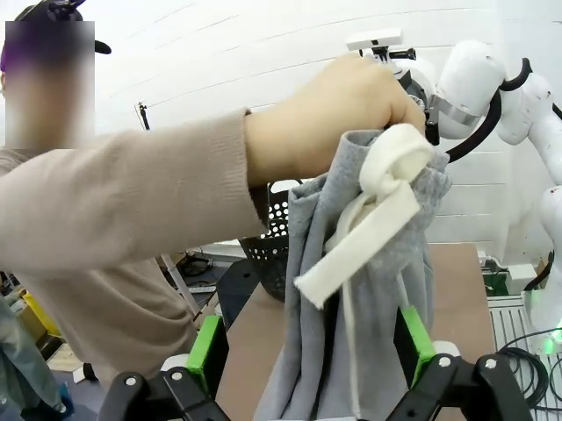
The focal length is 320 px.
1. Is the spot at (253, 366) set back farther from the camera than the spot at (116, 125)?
no
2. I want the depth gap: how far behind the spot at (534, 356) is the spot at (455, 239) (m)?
1.17 meters
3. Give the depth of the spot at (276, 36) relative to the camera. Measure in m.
1.52 meters
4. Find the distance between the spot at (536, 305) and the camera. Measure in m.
0.62 meters
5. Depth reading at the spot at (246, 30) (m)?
1.56 meters
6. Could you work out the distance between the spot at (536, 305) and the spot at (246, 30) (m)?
1.81 meters
